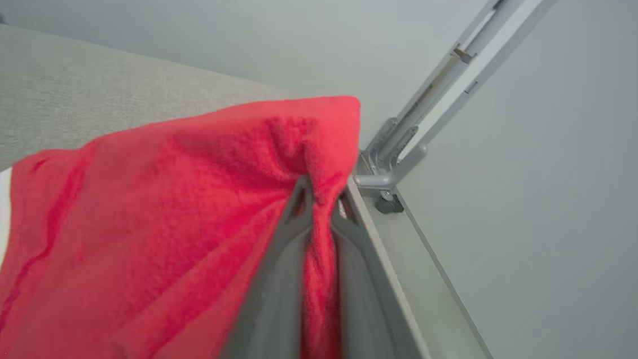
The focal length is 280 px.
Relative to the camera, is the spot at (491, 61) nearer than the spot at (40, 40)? No
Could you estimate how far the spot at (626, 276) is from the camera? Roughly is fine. The distance from the camera to the spot at (626, 276) is 405 millimeters.
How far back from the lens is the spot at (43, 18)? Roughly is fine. The picture puts the spot at (43, 18) at a depth of 442 millimeters.
